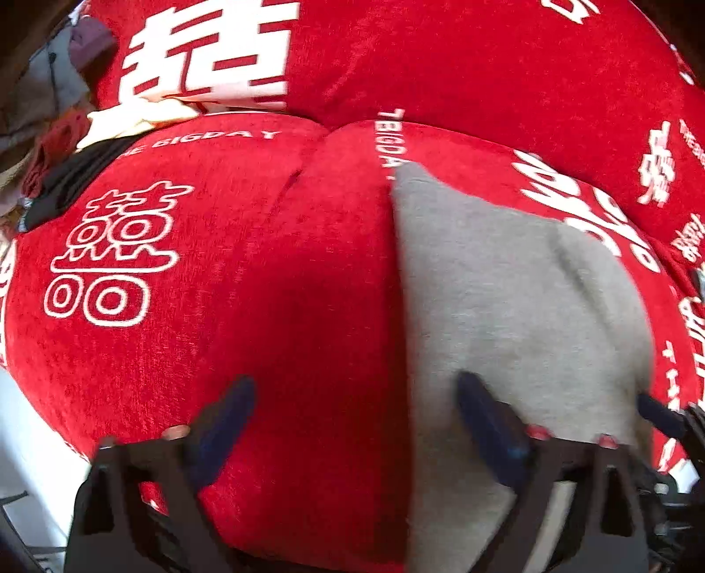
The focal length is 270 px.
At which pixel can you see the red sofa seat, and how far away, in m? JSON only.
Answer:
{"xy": [220, 273], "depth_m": 0.194}

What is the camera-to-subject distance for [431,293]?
5.15 inches

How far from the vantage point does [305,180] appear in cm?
26.6

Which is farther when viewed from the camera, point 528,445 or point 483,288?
point 483,288

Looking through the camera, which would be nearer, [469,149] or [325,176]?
[325,176]

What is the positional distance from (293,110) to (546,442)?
1.595ft

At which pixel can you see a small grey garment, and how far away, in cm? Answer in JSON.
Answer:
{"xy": [506, 300], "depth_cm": 12.9}

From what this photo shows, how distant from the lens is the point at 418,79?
0.278 m

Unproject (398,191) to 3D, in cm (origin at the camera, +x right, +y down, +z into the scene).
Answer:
(3.0, -7.2, 17.0)

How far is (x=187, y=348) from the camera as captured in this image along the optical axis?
0.534 ft

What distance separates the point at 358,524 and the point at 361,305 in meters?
0.138

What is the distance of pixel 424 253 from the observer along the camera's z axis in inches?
5.59

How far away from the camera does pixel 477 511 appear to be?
0.080 m

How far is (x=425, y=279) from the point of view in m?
0.135

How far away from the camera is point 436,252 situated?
141 millimetres

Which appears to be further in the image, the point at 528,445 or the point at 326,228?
the point at 326,228

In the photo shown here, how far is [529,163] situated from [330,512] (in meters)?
0.504

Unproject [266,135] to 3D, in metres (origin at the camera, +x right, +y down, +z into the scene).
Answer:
(-0.119, -0.224, 0.308)

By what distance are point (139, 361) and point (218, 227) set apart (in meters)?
0.131
